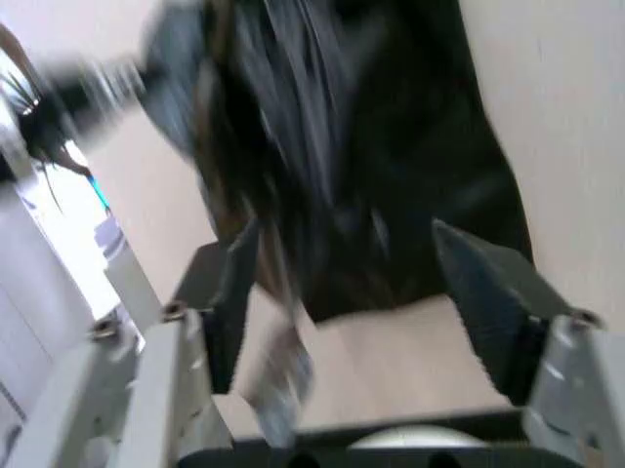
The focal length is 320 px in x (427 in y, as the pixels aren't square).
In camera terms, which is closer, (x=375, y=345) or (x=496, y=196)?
(x=496, y=196)

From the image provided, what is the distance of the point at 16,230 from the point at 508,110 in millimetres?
1406

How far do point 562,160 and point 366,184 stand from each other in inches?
9.18

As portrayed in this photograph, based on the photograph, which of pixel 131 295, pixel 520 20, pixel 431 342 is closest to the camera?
pixel 520 20

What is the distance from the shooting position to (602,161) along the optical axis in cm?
36.5

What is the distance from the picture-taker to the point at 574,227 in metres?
0.397

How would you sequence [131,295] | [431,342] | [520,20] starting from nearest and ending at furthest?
[520,20] → [431,342] → [131,295]

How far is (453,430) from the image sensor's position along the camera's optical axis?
0.561 metres

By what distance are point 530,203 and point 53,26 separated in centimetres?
81.1

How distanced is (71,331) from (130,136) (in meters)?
0.858

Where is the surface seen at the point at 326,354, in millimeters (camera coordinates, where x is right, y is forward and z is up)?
(32, 617, -171)

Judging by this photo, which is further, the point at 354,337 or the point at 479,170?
the point at 354,337

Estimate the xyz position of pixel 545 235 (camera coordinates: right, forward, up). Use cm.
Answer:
(30.6, 41.2, 0.1)

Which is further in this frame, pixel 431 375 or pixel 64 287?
pixel 64 287

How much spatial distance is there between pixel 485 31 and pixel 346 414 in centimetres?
55.1

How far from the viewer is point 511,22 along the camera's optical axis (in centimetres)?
35.5

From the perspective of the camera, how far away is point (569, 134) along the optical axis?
1.208 ft

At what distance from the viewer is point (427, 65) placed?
36.1 centimetres

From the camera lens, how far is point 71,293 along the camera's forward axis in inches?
46.00

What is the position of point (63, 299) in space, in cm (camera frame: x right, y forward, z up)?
(-89.3, 114.3, -17.3)

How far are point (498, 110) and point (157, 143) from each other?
21.59 inches

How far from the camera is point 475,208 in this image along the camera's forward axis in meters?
0.392

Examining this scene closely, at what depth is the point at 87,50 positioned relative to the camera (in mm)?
567
